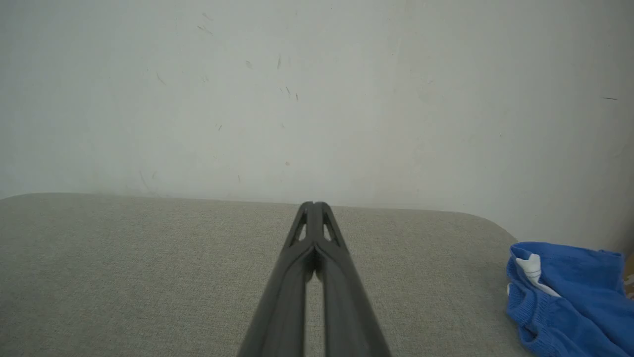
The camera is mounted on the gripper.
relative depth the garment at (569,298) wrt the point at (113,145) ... -36 cm
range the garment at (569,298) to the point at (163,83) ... 74 cm
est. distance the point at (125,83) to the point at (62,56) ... 15 cm
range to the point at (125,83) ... 53 cm
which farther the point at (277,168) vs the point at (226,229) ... the point at (277,168)
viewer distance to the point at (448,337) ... 24 cm
